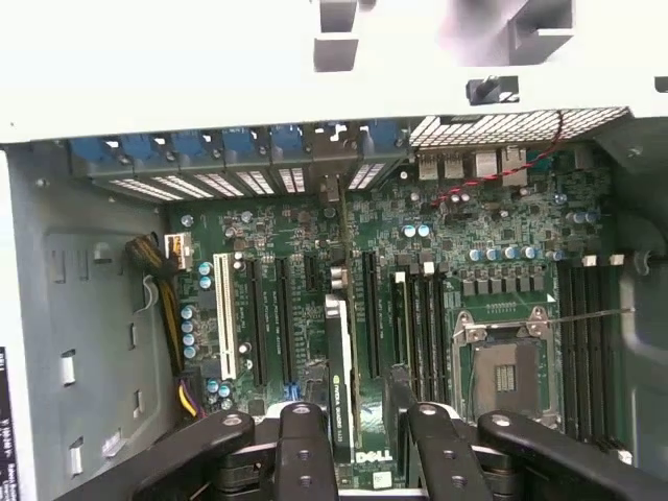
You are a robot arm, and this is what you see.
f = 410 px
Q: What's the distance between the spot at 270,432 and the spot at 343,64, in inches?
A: Somewhere around 10.7 inches.
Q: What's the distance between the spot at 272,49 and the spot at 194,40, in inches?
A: Somewhere around 2.3 inches.
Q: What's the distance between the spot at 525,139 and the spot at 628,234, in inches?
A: Somewhere around 4.4 inches.
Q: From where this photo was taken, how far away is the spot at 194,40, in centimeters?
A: Close to 30.1 centimeters.
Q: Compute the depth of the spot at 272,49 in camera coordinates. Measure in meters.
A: It's about 0.304 meters away.
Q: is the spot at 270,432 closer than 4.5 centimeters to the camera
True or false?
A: false
